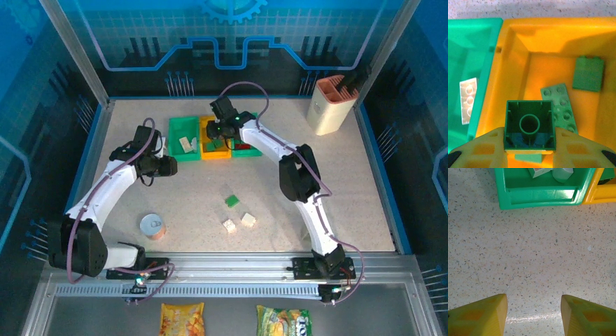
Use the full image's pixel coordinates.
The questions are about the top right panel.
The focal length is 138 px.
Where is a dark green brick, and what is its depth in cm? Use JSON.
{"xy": [528, 123], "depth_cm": 9.1}
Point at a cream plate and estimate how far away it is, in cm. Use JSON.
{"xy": [468, 101], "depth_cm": 20.2}
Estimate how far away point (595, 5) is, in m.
0.192
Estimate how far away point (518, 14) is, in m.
0.229
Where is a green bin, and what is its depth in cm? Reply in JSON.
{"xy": [448, 45], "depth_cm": 20.4}
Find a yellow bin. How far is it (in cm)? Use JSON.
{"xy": [563, 38], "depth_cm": 14.0}
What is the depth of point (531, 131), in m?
0.095
